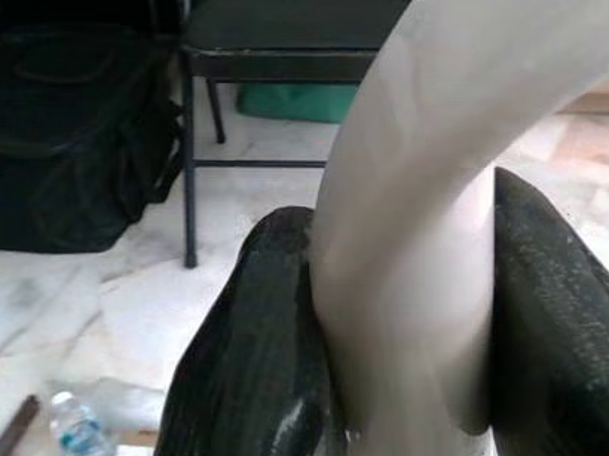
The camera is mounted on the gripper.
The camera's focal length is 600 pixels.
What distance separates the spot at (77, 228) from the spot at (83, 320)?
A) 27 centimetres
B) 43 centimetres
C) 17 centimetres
C
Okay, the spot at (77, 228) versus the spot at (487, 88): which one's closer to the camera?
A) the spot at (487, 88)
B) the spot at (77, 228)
A
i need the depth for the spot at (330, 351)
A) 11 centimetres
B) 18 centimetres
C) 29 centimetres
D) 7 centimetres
D
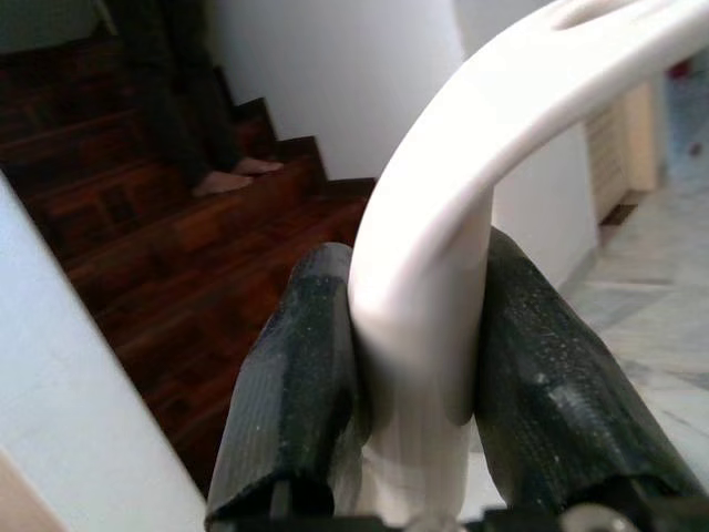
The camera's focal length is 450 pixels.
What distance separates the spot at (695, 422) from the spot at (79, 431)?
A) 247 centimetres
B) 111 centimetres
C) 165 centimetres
B
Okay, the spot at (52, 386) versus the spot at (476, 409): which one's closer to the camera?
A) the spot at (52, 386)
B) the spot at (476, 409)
B
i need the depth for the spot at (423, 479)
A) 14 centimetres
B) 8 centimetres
B
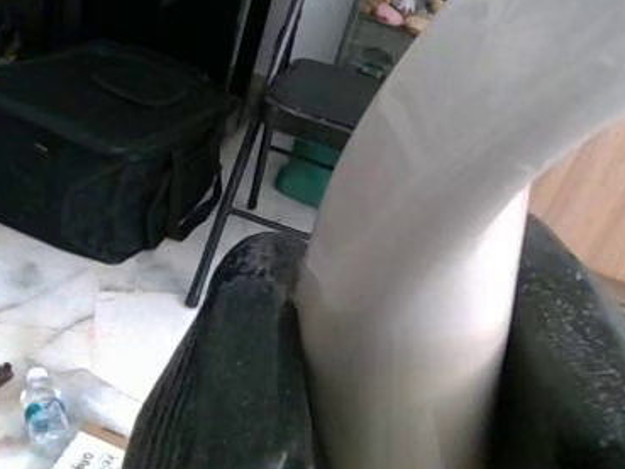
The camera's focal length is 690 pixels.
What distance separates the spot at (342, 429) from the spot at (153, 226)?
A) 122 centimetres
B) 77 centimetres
A
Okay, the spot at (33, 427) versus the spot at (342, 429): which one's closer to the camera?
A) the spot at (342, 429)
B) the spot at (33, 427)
A
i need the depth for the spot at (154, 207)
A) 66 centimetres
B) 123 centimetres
B
